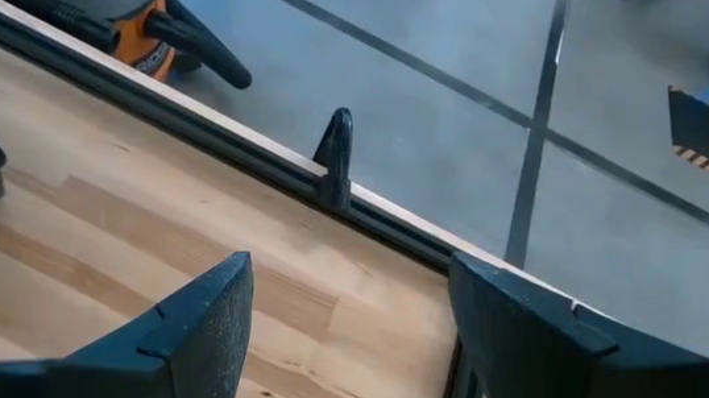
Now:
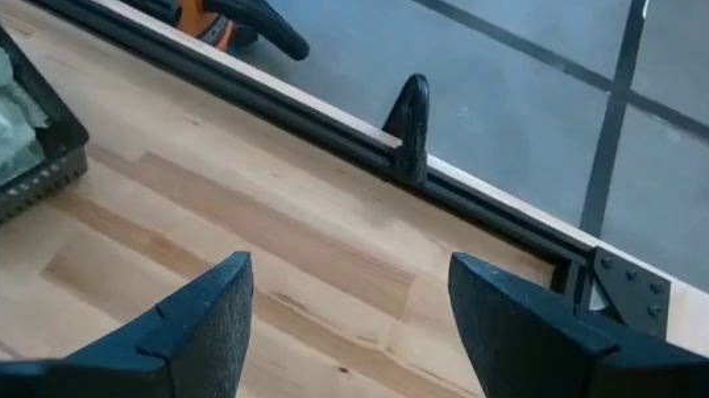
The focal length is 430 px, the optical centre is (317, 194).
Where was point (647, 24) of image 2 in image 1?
[559, 70]
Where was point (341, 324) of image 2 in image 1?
[265, 348]
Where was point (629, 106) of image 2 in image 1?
[546, 142]
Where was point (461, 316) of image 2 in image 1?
on the gripper
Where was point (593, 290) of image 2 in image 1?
hidden
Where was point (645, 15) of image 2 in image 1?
[557, 62]
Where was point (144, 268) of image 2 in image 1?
[61, 295]
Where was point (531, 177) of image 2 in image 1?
[462, 206]
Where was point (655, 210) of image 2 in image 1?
[571, 237]
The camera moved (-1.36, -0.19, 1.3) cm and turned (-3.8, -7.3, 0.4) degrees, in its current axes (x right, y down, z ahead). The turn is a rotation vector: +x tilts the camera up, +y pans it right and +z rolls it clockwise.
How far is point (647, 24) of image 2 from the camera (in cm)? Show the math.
In image 1: (559, 70)
Lens distortion: small
Without the rotation = (559, 70) rotated by (3.8, 7.3, -0.4) degrees = (643, 24)
Disparity in x = 643 − 647 = -4 px, too small to triangulate
Depth ≈ 190.1 cm
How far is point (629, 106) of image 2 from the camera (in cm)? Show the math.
In image 1: (546, 142)
Lens distortion: small
Without the rotation = (546, 142) rotated by (3.8, 7.3, -0.4) degrees = (624, 105)
Disparity in x = 624 − 629 = -5 px, too small to triangulate
Depth ≈ 167.5 cm
